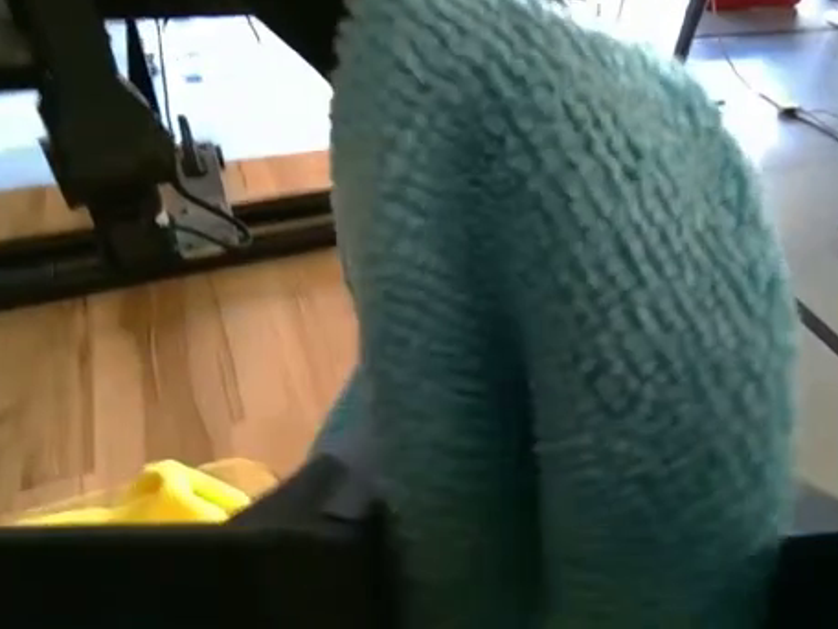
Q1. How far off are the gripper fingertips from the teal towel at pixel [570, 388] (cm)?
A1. Approximately 5.1 centimeters.

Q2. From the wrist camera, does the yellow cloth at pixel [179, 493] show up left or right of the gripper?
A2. That's left.

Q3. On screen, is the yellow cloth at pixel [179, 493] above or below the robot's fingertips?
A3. The yellow cloth at pixel [179, 493] appears below the robot's fingertips in the image.

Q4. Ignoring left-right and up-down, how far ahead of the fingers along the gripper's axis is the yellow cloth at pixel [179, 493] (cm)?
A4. 12.1 centimeters.

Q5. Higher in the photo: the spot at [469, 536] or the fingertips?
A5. In the photo, the fingertips appear higher than the spot at [469, 536].

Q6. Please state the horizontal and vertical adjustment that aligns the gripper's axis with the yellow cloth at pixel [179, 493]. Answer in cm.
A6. You'd move 13.9 centimeters left and 11.8 centimeters down.

